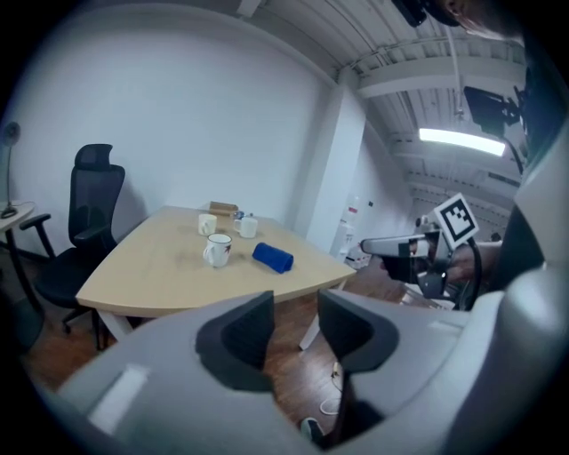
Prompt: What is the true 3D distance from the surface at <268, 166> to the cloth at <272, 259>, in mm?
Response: 1000 millimetres

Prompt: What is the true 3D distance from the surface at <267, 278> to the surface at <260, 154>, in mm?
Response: 1098 millimetres

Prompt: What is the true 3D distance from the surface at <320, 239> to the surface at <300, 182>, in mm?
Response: 694 millimetres

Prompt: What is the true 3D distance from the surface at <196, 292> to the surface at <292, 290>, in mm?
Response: 268 millimetres

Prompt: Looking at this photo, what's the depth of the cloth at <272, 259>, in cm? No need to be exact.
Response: 48 centimetres

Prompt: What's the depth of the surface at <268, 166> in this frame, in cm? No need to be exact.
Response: 120 centimetres

